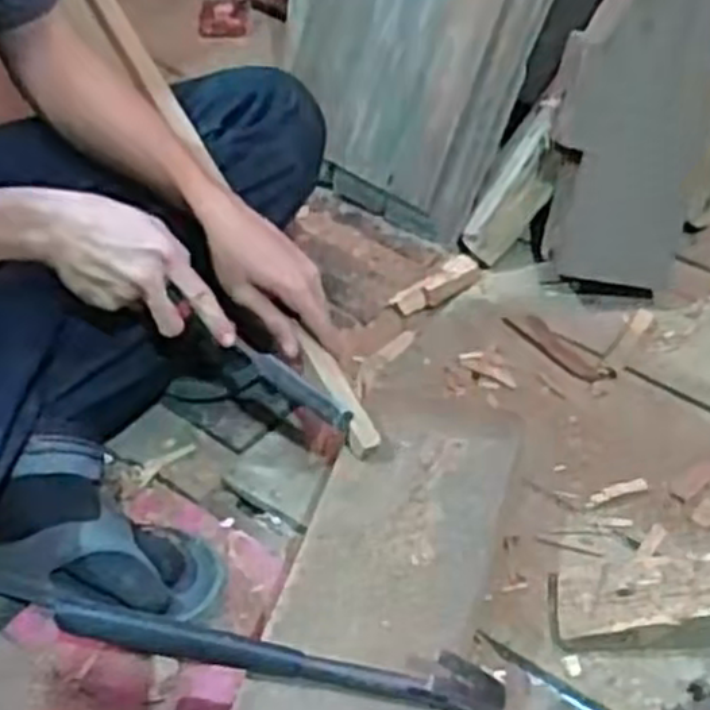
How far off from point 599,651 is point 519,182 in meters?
0.536

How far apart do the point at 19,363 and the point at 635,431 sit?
1.831 feet

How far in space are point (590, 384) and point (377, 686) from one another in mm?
437

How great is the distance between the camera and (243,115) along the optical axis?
958 millimetres

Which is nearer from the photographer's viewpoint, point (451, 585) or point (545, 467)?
point (451, 585)

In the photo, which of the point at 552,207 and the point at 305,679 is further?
the point at 552,207

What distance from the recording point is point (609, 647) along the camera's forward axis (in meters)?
0.769

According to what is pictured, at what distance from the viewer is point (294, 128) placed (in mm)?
957

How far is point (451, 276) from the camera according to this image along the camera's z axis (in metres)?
1.100

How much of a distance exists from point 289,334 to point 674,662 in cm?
42.8

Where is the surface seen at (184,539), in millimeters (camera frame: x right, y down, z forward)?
(-146, 162, 857)

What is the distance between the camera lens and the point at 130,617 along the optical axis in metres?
0.693

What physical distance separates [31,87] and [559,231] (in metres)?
0.520

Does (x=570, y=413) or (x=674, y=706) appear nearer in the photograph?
(x=674, y=706)

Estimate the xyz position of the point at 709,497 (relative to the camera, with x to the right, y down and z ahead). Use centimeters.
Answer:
(33.6, 13.4, 87.7)

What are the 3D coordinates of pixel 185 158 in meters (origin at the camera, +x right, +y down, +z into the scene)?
(-0.139, -0.163, 0.886)

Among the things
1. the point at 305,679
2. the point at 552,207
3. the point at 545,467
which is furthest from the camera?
the point at 552,207

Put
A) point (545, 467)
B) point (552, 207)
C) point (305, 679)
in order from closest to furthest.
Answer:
point (305, 679) → point (545, 467) → point (552, 207)

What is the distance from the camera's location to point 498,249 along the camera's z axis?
1111 millimetres

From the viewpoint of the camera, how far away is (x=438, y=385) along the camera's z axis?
996mm

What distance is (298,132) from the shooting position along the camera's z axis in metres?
0.959

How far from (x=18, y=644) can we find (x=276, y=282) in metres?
0.368

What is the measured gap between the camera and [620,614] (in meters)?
0.751
